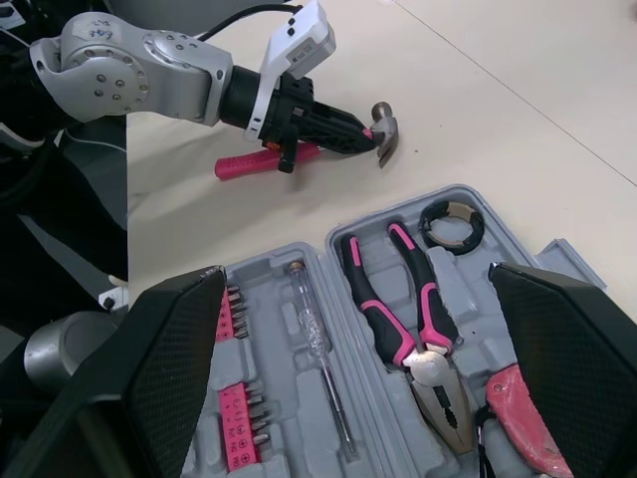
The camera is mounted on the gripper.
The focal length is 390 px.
Estimate how far from the lens pixel <171, 265> is. Answer: 33.9 centimetres
Now find how far pixel <32, 394> is from pixel <460, 427>. Answer: 36.4 centimetres
Checking: how far is pixel <587, 318> from my camera right now? Answer: 6.6 centimetres
What depth does the camera see pixel <324, 147> at? Answer: 36.2 centimetres
